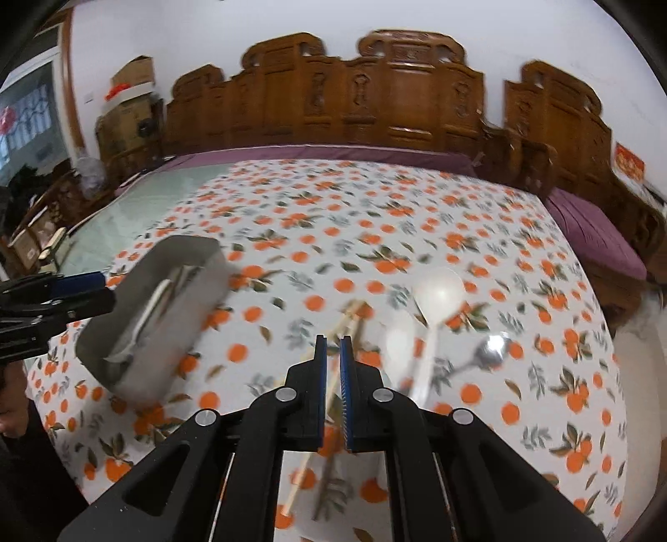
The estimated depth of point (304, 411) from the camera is 0.074 m.
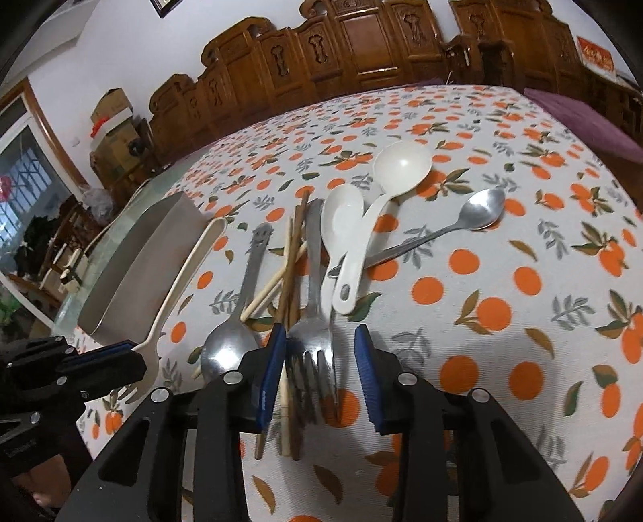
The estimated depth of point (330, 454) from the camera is 0.098 m.
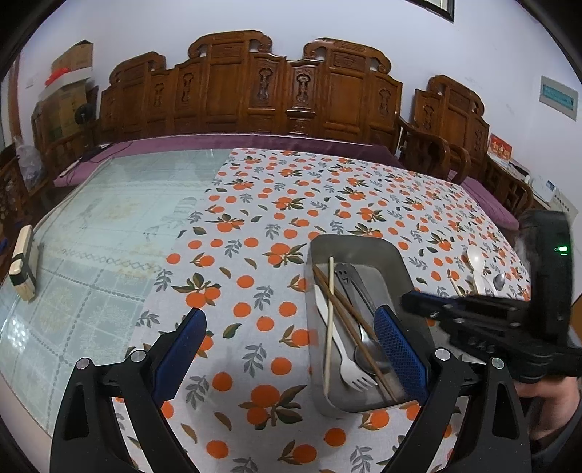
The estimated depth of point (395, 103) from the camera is 1.035 m.
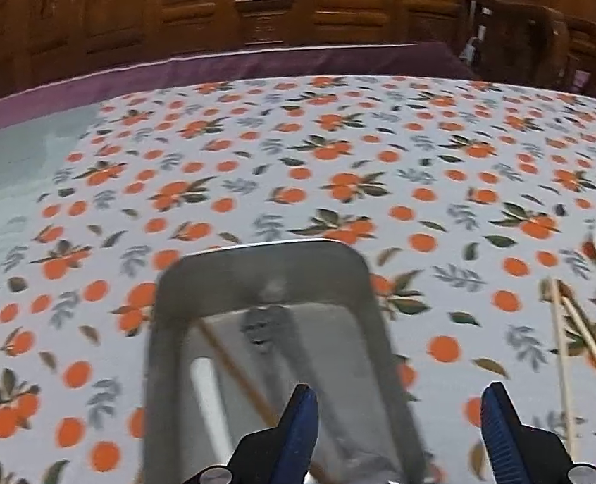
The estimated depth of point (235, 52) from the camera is 1.128 m.
